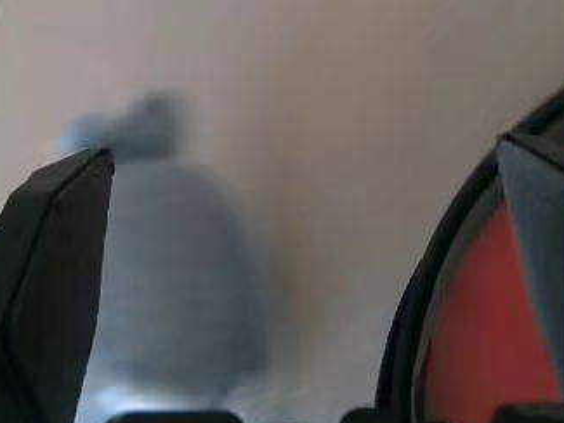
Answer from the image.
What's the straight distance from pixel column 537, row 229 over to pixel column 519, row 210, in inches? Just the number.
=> 0.3
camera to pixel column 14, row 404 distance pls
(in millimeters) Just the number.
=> 83
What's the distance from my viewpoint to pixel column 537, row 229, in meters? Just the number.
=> 0.109
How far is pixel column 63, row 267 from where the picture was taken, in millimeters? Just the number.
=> 99
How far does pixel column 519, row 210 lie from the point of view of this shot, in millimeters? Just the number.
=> 115
